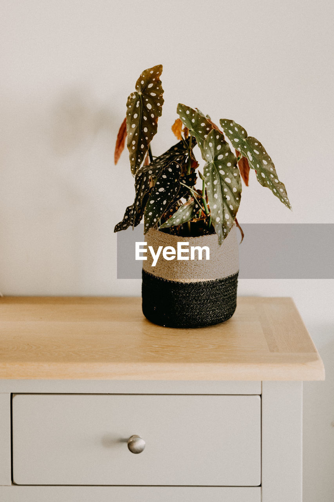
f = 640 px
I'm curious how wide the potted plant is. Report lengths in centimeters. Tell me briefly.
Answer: 27.7 cm, roughly.
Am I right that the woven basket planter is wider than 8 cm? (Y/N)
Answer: Y.
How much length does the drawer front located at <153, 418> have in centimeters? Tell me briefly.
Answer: Approximately 40.3 cm.
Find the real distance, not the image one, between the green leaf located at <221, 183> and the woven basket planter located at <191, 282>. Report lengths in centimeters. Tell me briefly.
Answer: Just about 21.4 cm.
